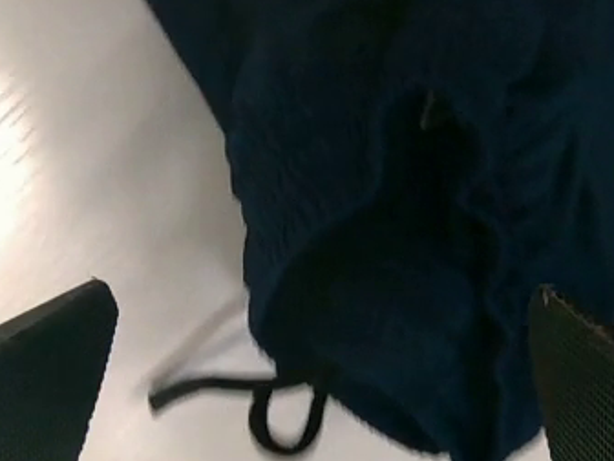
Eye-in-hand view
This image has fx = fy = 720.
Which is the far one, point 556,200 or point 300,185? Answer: point 556,200
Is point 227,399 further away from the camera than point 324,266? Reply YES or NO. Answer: YES
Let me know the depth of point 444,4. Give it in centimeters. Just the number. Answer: 22.9
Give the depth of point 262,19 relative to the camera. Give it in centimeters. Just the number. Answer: 22.7
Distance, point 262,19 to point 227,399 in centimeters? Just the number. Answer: 15.0
